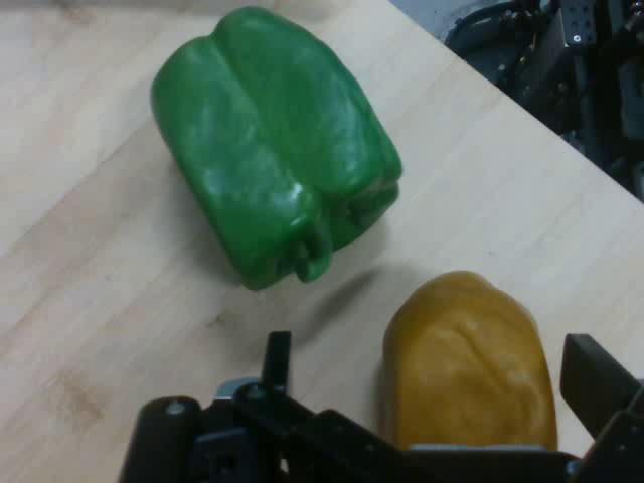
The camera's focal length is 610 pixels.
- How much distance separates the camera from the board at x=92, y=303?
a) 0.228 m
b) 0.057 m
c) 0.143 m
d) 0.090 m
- a) 0.228 m
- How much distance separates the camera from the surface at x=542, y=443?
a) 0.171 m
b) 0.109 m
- a) 0.171 m
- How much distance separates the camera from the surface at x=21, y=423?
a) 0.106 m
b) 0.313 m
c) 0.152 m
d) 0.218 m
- d) 0.218 m
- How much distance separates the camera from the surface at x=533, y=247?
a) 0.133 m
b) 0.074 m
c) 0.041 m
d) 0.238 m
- d) 0.238 m
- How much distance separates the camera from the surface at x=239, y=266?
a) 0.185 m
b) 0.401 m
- a) 0.185 m
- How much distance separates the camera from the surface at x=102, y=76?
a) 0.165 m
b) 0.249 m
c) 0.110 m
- b) 0.249 m
